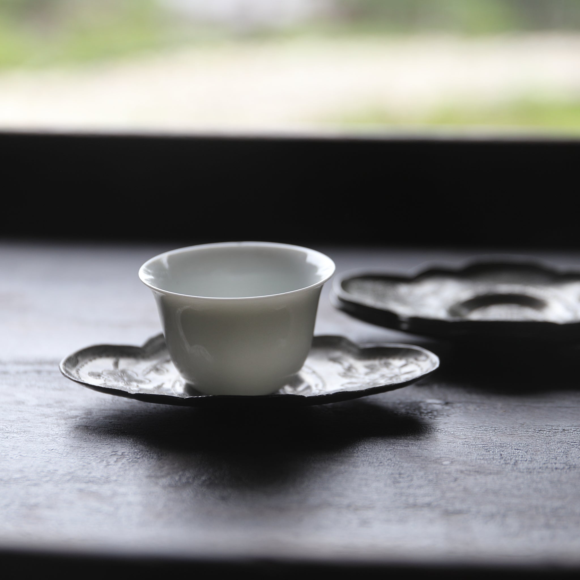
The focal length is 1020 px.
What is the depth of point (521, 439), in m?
0.311
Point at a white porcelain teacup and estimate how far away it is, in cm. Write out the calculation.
Location: (238, 311)
Endpoints: (160, 315), (317, 308)
Size in pixels = √((317 − 160)² + (315 − 308)²) = 157 px
Physical size ≈ 4.9 cm
Depth = focal length × physical size ÷ size in pixels = 1020 × 4.9 ÷ 157 = 31.8 cm
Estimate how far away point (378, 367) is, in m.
0.341
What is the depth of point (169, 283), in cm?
33.9
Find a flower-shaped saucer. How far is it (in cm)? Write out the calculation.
Location: (309, 386)
Endpoints: (65, 375), (437, 366)
Size in pixels = √((437 − 65)² + (375 − 366)²) = 372 px
Physical size ≈ 12.2 cm
Depth = focal length × physical size ÷ size in pixels = 1020 × 12.2 ÷ 372 = 33.5 cm
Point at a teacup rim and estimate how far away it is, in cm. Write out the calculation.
Location: (238, 245)
Endpoints: (138, 272), (335, 266)
Size in pixels = √((335 − 138)² + (272 − 266)²) = 197 px
Physical size ≈ 6.6 cm
Depth = focal length × physical size ÷ size in pixels = 1020 × 6.6 ÷ 197 = 34.2 cm
